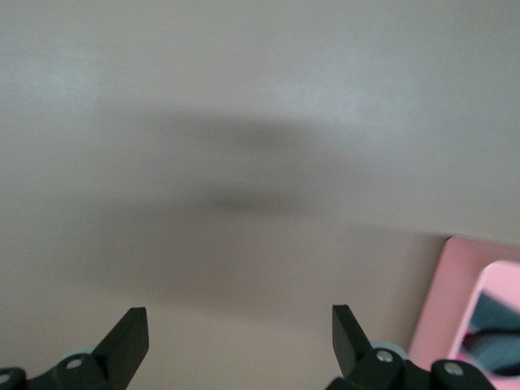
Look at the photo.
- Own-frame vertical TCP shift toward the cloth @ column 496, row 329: Down
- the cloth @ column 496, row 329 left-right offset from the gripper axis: Right by 325 mm
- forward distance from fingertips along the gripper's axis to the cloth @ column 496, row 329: 233 mm
